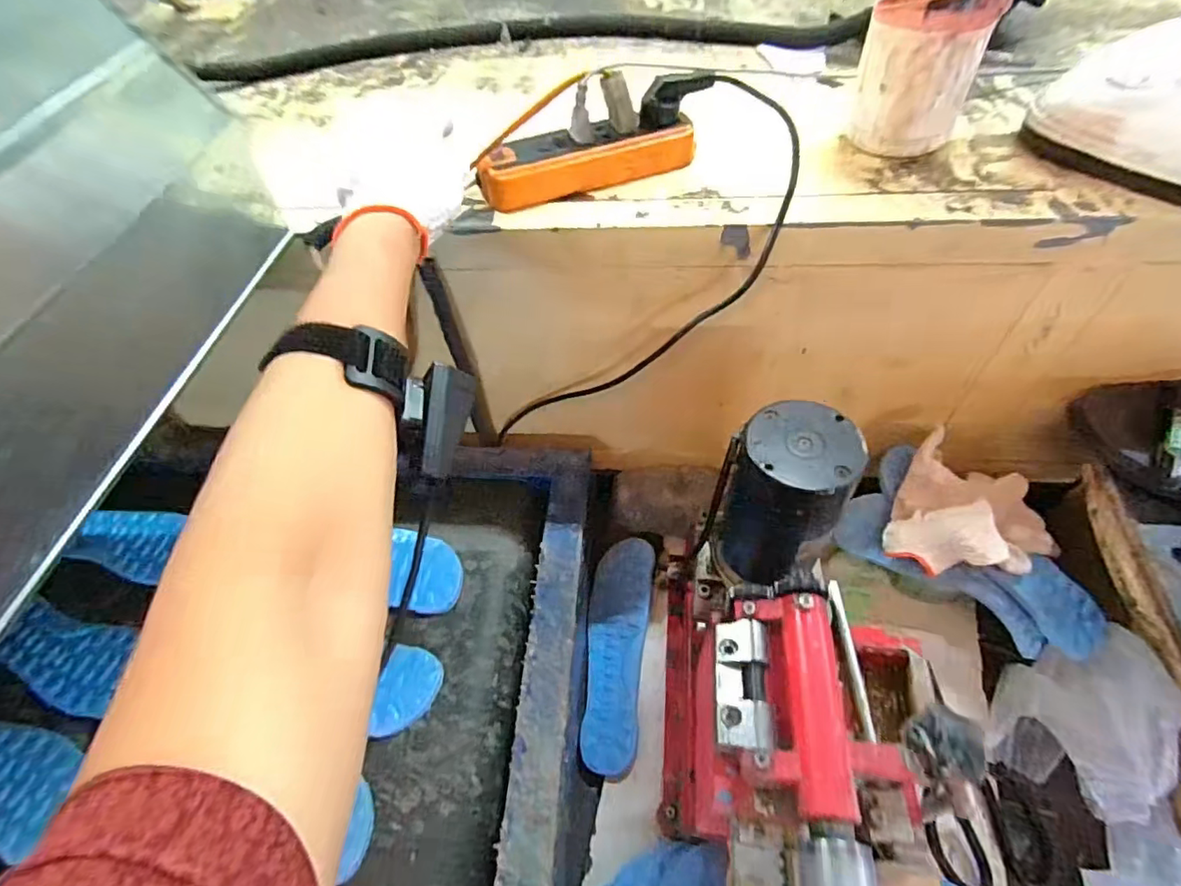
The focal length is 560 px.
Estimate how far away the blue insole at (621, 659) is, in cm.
61.5
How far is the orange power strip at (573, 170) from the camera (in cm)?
48.4
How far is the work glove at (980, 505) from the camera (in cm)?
52.8
